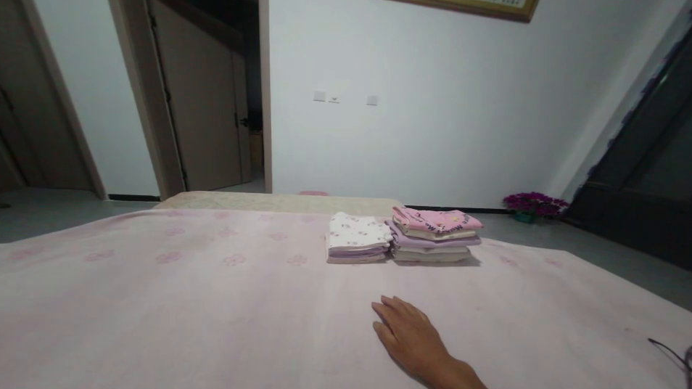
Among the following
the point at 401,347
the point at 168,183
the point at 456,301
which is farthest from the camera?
the point at 168,183

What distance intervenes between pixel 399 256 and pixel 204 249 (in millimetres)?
504

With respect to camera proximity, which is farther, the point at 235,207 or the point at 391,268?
the point at 235,207

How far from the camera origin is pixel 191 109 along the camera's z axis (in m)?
1.914

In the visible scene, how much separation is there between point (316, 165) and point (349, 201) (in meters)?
1.049

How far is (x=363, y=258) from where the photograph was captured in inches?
22.22

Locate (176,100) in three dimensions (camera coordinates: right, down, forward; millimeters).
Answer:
(-1320, -968, 1815)

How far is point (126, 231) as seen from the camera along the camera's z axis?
655 millimetres

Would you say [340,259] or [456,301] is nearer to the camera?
[456,301]

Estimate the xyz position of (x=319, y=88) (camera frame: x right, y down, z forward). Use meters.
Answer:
(-0.185, -0.983, 1.628)

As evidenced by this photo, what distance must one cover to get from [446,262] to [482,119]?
1787mm

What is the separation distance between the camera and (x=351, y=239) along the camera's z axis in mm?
569

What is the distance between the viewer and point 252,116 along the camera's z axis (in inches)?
100.66

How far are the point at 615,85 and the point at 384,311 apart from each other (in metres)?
2.470

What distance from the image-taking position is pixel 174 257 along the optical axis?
21.46 inches

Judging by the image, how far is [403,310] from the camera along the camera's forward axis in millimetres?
394

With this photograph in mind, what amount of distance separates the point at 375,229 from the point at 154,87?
2073 millimetres

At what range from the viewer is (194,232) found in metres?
0.668

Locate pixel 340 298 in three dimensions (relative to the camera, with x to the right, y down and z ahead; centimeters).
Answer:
(-1.1, 27.6, 44.5)

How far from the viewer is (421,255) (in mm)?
582

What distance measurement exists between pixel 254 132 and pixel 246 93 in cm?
50.7

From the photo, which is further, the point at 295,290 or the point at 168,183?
the point at 168,183

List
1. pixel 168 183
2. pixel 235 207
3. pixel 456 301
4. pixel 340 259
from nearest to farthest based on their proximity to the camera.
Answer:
pixel 456 301 < pixel 340 259 < pixel 235 207 < pixel 168 183
